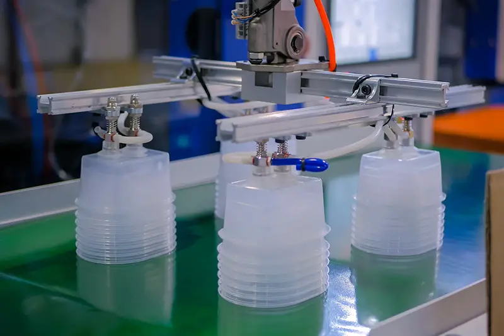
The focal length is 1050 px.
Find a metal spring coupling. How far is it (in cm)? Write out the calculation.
Position in the image: (135, 114)
Edges: (134, 135), (135, 94)
Size in the image = sqrt((135 - 134)^2 + (135 - 94)^2) = 41 px
Actual size ≈ 5.2 cm
Distance = focal length * actual size / size in the image = 1050 * 5.2 / 41 = 133.2 cm
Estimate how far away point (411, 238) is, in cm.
134.0
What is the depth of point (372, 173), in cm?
133.8
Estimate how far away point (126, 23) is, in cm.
164.5
